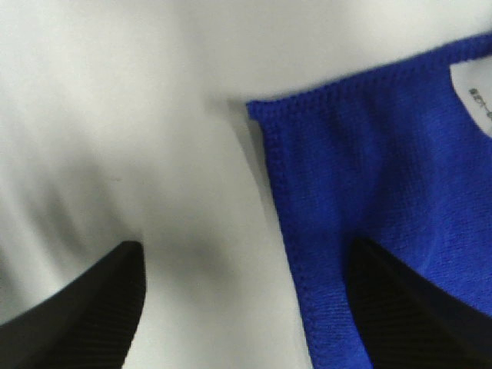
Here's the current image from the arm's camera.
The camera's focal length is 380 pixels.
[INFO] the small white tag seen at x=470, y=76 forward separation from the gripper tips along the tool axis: 0.01m
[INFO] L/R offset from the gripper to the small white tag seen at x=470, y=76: right 0.07m
